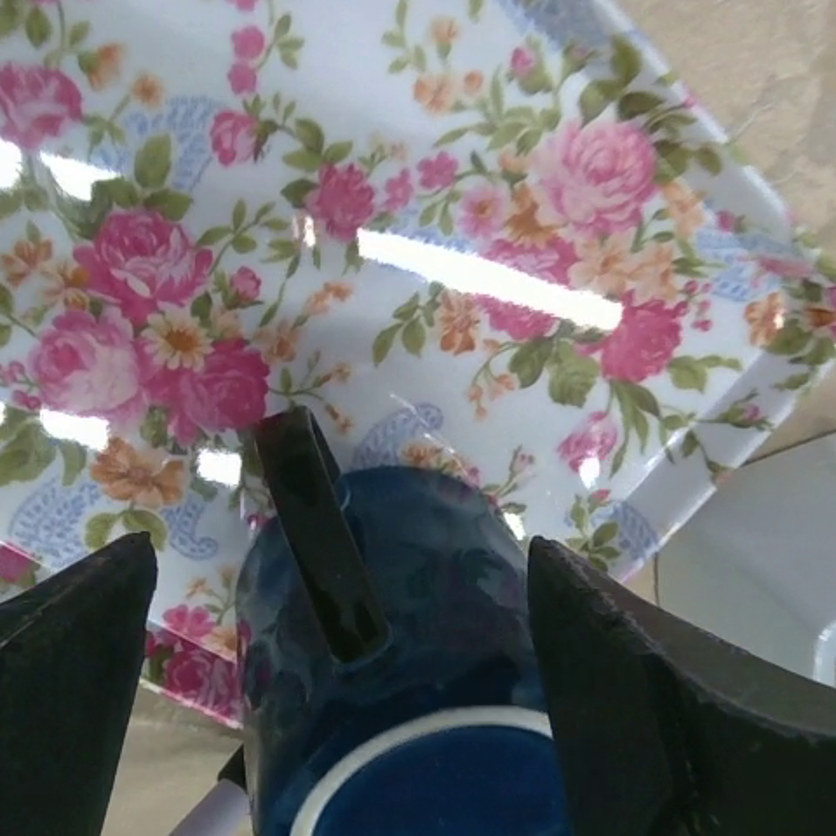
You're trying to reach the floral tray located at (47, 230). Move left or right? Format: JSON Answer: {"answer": "left"}
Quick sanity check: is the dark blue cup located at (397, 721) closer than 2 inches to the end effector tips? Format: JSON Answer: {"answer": true}
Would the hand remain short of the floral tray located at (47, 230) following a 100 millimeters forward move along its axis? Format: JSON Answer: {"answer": false}
